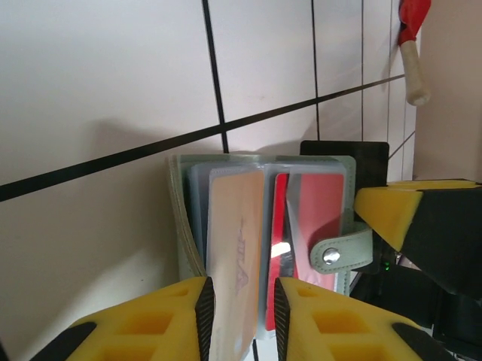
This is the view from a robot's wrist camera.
1. If the camera image is displayed rotated a half-turn, which side, right or left, would the red card at (320, 210) be on relative to the red trowel at (413, 45)?
right
2. Scanning this image left to right, as in English, would you reach the thin black card at (344, 148) after or before the centre?
after
3. Sweeping the red trowel at (413, 45) farther from the red card at (320, 210): fingers go on which side of the red trowel at (413, 45), left or right, in the camera view?
left
4. Sliding the orange card at (235, 226) toward the thin black card at (344, 148)? Push it left or right, as the camera sees it?
right
